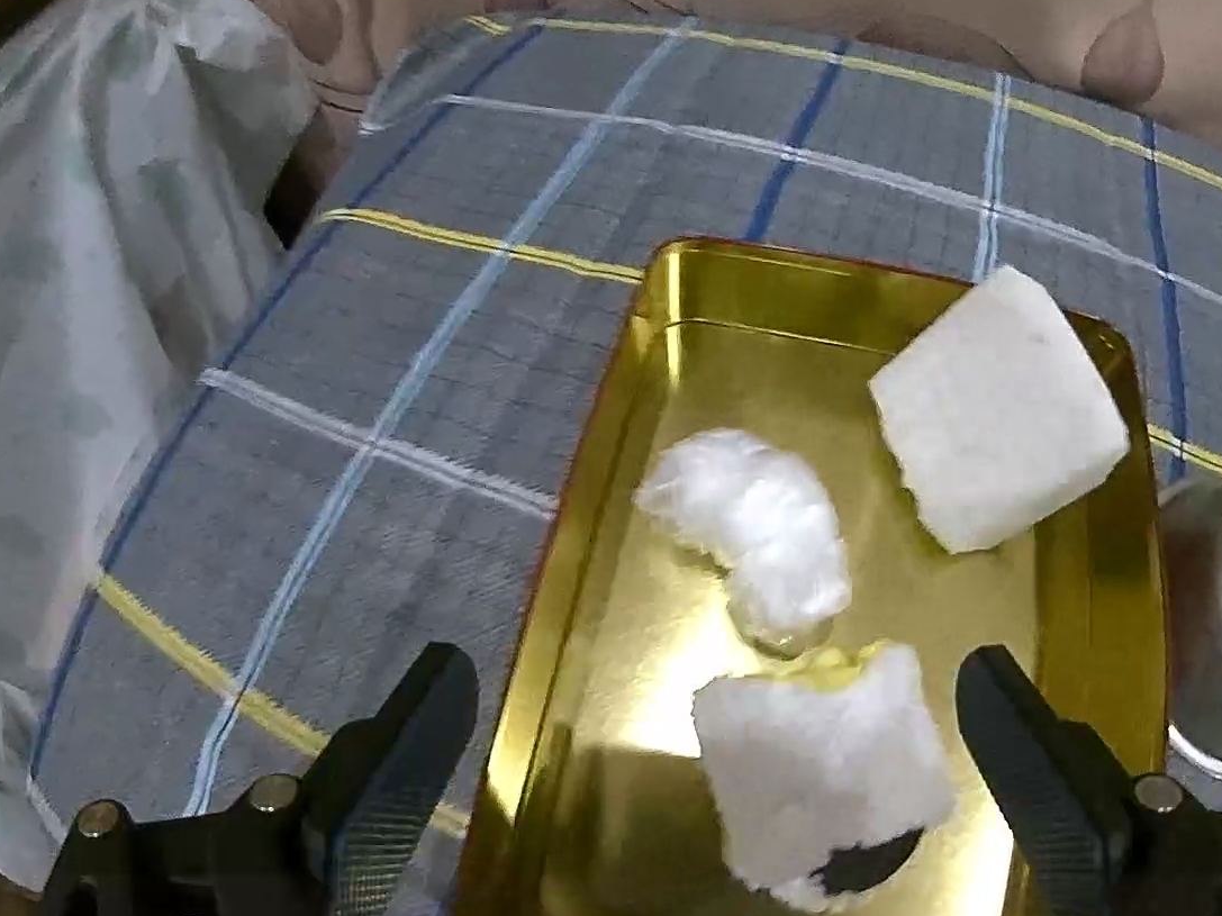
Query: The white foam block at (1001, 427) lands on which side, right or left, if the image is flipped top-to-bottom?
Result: Right.
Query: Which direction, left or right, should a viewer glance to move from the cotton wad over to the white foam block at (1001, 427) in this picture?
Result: Right.
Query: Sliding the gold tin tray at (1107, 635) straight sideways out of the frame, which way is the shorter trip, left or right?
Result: Right.
